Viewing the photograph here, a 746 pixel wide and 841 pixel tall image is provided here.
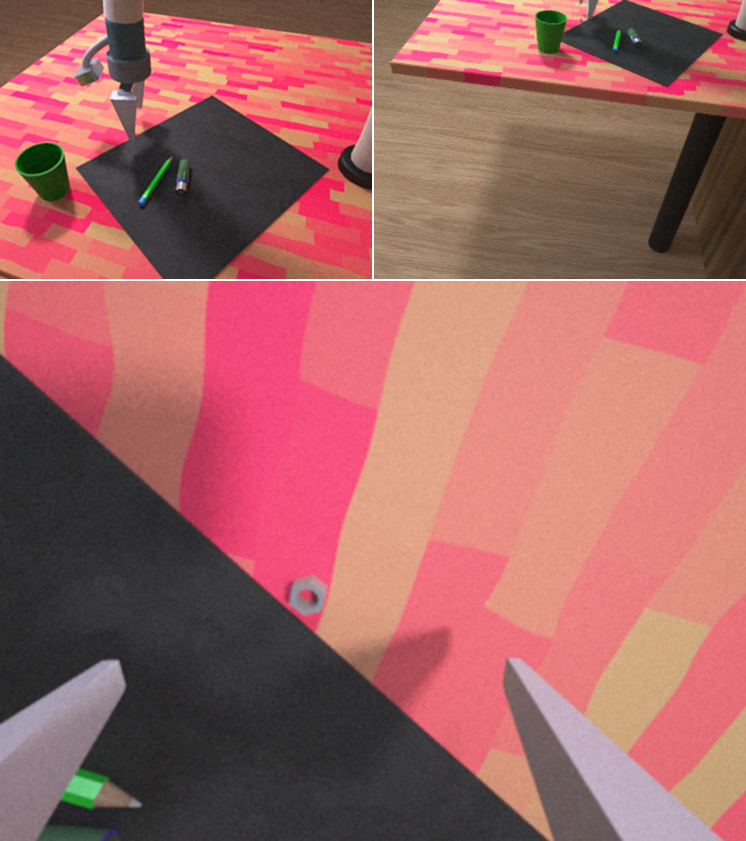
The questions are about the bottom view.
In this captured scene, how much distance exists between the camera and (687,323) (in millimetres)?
98

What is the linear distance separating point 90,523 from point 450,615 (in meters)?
0.106

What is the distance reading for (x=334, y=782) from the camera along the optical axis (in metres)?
0.157

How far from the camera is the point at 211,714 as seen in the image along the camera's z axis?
0.480ft

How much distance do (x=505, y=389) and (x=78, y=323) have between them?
0.340 feet

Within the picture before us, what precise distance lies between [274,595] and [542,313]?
10.0 centimetres

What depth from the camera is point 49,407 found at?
0.353 feet

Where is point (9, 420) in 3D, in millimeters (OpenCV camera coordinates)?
(-93, -36, 109)

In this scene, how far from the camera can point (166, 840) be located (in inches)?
6.83

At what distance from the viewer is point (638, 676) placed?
0.137 metres

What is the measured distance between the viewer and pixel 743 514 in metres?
0.115

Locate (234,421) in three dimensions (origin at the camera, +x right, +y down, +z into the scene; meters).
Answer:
(-0.035, -0.036, 0.109)

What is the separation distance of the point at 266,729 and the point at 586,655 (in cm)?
10.7

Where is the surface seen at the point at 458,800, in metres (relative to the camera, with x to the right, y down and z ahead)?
(0.031, 0.087, 0.159)

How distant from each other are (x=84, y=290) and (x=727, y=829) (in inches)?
10.35

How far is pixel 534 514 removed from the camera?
0.384 feet

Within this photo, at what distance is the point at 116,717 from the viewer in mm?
149
